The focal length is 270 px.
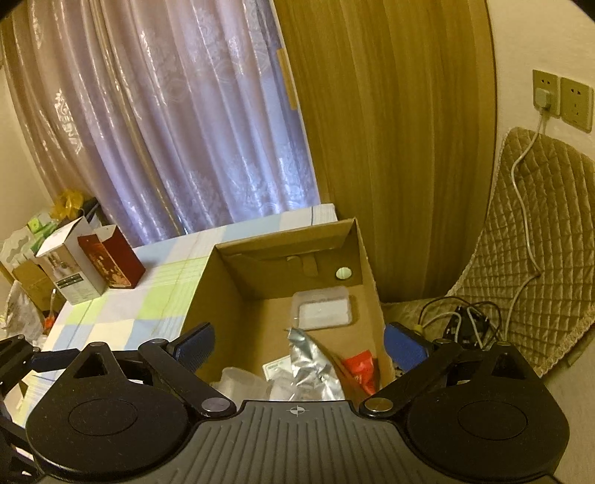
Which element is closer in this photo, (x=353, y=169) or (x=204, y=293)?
(x=204, y=293)

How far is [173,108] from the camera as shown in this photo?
1144mm

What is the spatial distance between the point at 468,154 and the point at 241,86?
3.374ft

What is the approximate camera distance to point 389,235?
0.712 m

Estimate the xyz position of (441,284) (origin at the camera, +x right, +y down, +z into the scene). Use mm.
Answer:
(487, 88, 835)

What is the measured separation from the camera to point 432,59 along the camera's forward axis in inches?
16.48

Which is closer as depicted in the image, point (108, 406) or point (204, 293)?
point (108, 406)

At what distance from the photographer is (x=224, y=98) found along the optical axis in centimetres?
114.7

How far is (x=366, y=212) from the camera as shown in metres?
0.665

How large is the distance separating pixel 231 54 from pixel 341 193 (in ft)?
3.128

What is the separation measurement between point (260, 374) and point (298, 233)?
197 mm

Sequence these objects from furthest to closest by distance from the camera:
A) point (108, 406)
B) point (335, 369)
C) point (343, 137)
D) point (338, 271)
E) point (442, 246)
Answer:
point (442, 246)
point (343, 137)
point (338, 271)
point (335, 369)
point (108, 406)

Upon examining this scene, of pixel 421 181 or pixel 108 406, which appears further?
pixel 421 181

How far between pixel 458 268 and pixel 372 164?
477 mm

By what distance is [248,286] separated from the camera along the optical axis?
1.419 ft

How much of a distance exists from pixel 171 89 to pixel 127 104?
0.808ft

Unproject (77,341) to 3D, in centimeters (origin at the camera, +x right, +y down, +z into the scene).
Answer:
(-49.3, 18.9, 46.9)

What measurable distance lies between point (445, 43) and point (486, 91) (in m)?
0.154

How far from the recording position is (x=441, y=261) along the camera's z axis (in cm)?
77.5

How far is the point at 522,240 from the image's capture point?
1.446 feet

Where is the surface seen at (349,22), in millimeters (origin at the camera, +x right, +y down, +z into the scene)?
(104, -448, 385)

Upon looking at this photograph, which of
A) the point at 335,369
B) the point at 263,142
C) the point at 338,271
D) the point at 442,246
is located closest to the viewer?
the point at 335,369

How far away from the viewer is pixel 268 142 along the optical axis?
4.277 ft
